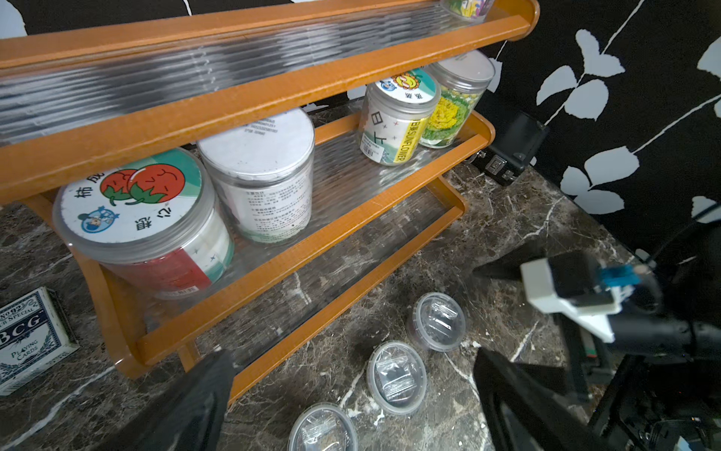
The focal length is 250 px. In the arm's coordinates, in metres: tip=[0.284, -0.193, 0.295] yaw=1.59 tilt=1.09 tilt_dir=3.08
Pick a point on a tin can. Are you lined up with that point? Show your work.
Tin can: at (401, 99)
Going straight down, the gripper lands at: (319, 395)
Error right in the picture ≈ 0.054 m
Error up in the picture ≈ 0.232 m
Picture right, in the arm's axes = (cos(yaw), sin(yaw)) = (cos(1.59), sin(1.59)) = (-0.019, 1.000)
Picture up, in the arm's axes = (-sin(yaw), cos(yaw)) = (-1.000, -0.019)
Move = error right · picture right + error up · picture up = 0.054 · (-0.019, 1.000) + 0.232 · (-1.000, -0.019) = (-0.233, 0.050) m
Goal = tip + move = (0.284, -0.193) + (-0.233, 0.050) = (0.051, -0.143) m
Distance to move = √((-0.233)² + 0.050²) = 0.238 m
Lined up (within 0.02 m)? 0.238 ≥ 0.02, so no
